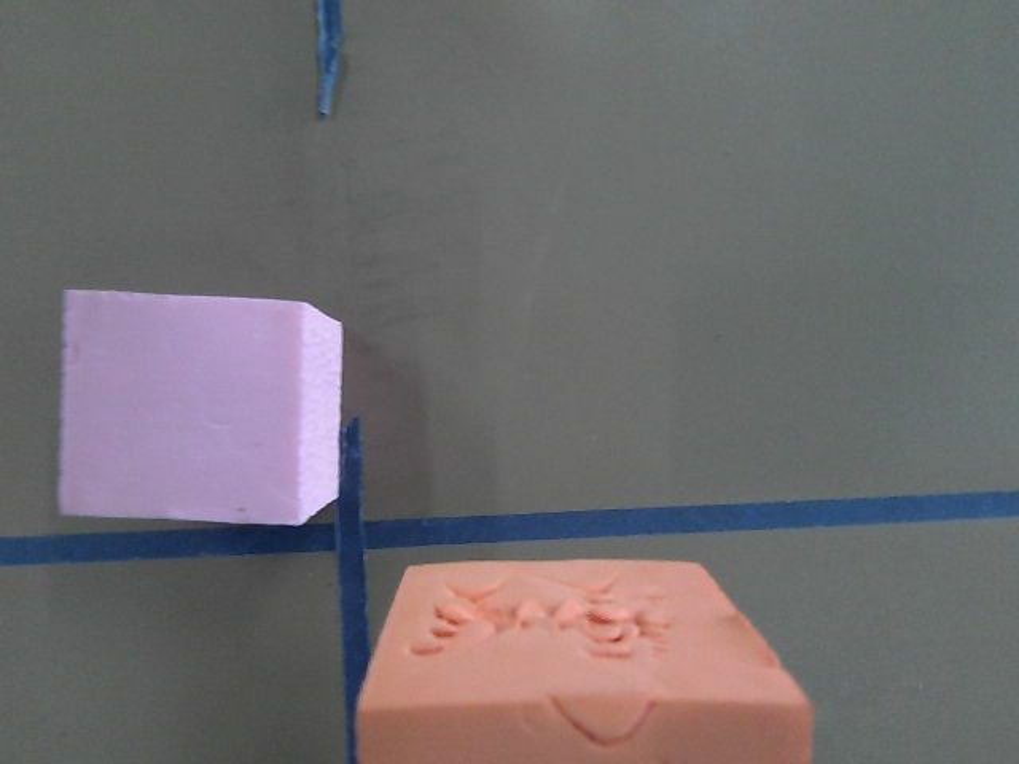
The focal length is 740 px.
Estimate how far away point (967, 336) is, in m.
0.26
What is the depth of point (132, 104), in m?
0.24
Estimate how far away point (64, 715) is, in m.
0.24
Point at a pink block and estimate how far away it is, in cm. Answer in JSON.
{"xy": [199, 406], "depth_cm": 18.4}
